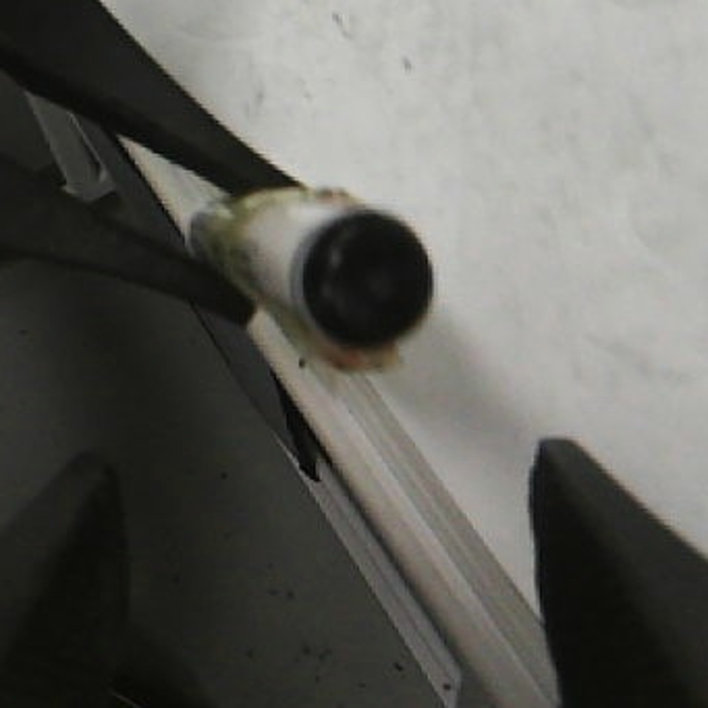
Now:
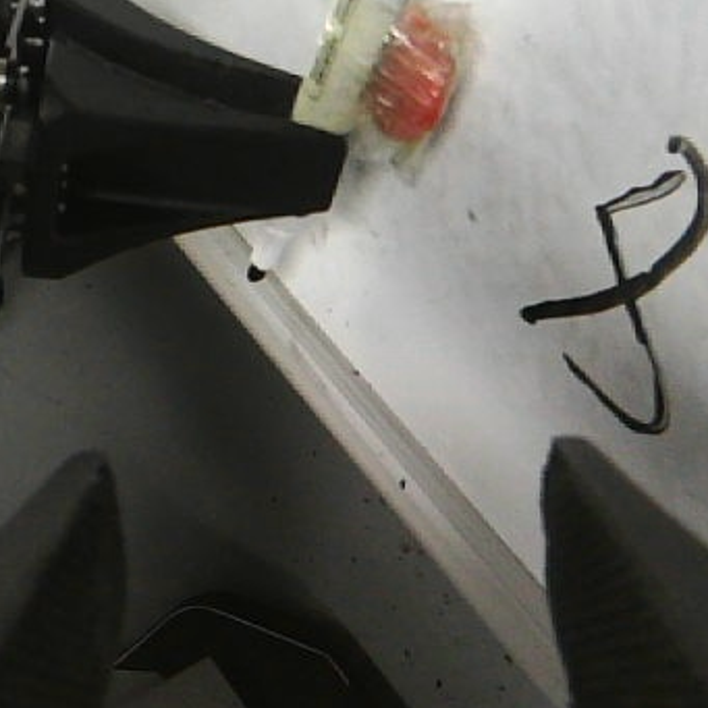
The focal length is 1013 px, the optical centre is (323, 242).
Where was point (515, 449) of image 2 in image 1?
hidden
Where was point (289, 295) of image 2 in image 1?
hidden
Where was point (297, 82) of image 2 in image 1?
moved
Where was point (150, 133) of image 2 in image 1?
moved
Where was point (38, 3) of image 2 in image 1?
moved
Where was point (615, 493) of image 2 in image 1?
on the gripper
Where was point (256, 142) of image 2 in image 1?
moved
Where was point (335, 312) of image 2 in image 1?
hidden
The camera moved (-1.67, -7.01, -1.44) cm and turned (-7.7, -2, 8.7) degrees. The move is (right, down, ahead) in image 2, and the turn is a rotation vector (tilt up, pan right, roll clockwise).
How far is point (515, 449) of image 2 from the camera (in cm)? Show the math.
Match in image 1: hidden, so can't triangulate
Depth by eye ~ 25.1 cm
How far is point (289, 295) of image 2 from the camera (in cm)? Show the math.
Match in image 1: hidden, so can't triangulate
Depth by eye ~ 30.0 cm
